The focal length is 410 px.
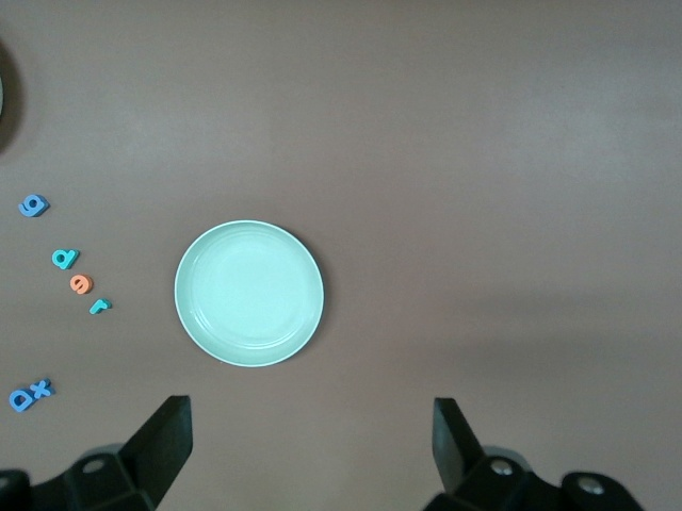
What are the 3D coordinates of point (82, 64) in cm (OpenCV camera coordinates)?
(-33.9, -25.1, 53.0)

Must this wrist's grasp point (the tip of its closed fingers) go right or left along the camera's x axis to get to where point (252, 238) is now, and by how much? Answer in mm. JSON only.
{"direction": "left", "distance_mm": 112}

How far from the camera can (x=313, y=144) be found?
53.9 centimetres

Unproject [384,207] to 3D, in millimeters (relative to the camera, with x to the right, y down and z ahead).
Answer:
(54, -67, 549)

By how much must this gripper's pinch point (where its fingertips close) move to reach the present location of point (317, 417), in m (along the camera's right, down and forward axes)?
(-0.028, 0.173, 0.430)

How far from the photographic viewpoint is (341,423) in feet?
1.95

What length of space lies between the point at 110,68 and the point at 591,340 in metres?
0.74

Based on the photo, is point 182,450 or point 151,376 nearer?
point 182,450

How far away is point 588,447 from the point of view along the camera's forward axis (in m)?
0.59

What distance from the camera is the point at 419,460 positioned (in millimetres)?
600

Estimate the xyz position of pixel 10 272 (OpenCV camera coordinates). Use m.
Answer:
(-0.468, 0.021, 0.572)

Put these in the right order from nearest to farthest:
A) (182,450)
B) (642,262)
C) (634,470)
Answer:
(182,450)
(642,262)
(634,470)

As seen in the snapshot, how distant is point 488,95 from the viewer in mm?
526

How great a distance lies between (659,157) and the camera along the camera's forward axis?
53.3cm

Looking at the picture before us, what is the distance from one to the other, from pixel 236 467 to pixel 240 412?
0.293 feet

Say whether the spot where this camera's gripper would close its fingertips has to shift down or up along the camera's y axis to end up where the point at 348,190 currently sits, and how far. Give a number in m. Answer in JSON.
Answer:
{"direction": "up", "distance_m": 0.149}

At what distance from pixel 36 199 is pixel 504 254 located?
24.96 inches

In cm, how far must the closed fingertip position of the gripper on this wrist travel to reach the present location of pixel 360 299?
40.5

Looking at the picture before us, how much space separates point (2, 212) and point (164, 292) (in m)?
0.24

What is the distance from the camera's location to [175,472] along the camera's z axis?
0.436 ft

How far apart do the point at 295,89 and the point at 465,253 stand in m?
0.31

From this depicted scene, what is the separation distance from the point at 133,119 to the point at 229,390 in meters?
0.39

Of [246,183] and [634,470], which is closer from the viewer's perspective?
[246,183]

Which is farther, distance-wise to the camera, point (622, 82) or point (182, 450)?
point (622, 82)

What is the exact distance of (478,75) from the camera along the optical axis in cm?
52.3

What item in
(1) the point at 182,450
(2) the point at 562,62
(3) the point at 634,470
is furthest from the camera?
(3) the point at 634,470

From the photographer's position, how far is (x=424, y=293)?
1.853ft
